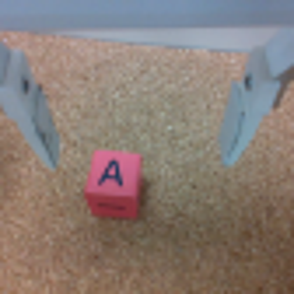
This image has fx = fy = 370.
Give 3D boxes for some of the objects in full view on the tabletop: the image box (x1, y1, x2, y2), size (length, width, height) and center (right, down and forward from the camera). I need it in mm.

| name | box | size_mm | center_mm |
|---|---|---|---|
| pink letter cube | [84, 150, 140, 217] | [37, 36, 36] | [-22, 29, 269] |

